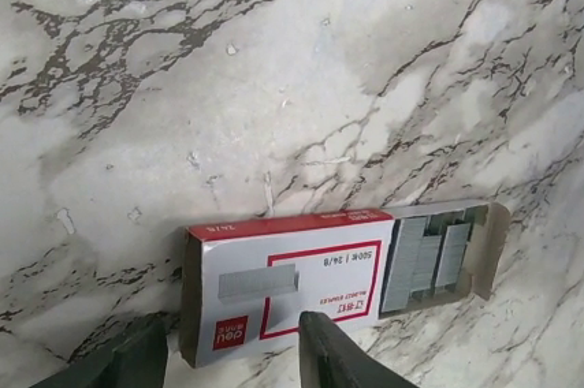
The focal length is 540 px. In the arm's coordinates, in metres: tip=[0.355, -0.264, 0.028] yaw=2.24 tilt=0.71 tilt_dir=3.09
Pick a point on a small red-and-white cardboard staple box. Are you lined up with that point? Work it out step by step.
Small red-and-white cardboard staple box: at (279, 284)
Going straight down, the gripper lands at: (230, 323)
Error right in the image ≈ 0.015 m
Error up in the image ≈ 0.008 m
Image right, in the arm's axes = (cos(yaw), sin(yaw)) = (cos(2.24), sin(2.24)) = (-0.620, 0.784)
Image up, in the arm's axes = (-sin(yaw), cos(yaw)) = (-0.784, -0.620)
Move = error right · image right + error up · image up = 0.015 · (-0.620, 0.784) + 0.008 · (-0.784, -0.620) = (-0.016, 0.007) m
Goal = tip + move = (0.355, -0.264) + (-0.016, 0.007) = (0.339, -0.257) m
Length of the move = √((-0.016)² + 0.007²) = 0.017 m
Lined up (within 0.02 m)? 0.017 < 0.02, so yes
